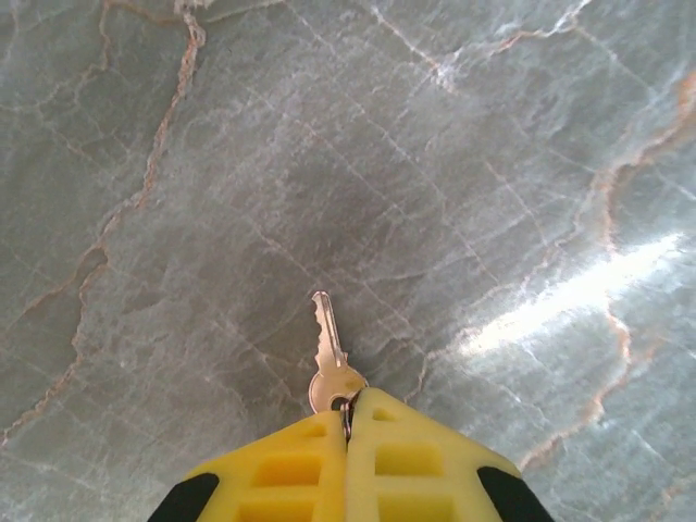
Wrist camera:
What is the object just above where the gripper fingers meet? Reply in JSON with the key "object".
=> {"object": "key"}
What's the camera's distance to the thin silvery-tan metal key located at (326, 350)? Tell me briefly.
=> That's 9.9 centimeters.
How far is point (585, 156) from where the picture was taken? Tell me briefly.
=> Roughly 9.0 centimeters.
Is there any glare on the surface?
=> Yes, a bright streak on the right
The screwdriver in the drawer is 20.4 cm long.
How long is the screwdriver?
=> 20.4 cm
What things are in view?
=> A metal key, yellow gripper fingers, a grey veined stone surface
